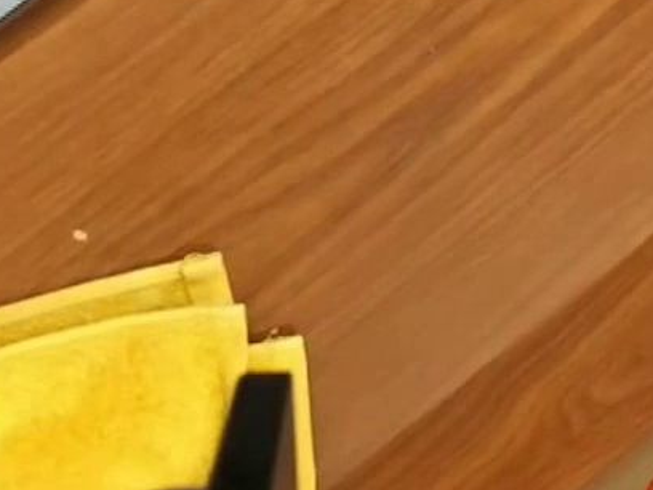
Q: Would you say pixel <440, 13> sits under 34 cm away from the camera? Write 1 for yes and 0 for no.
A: 0
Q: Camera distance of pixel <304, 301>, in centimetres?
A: About 51.7 cm.
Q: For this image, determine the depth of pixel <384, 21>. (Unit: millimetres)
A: 488 mm.
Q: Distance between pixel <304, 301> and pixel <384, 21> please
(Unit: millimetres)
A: They're about 126 mm apart.
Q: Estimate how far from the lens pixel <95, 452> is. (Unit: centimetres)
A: It's about 49.8 cm away.
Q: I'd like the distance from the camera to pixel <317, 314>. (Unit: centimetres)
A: The camera is 52.1 cm from pixel <317, 314>.
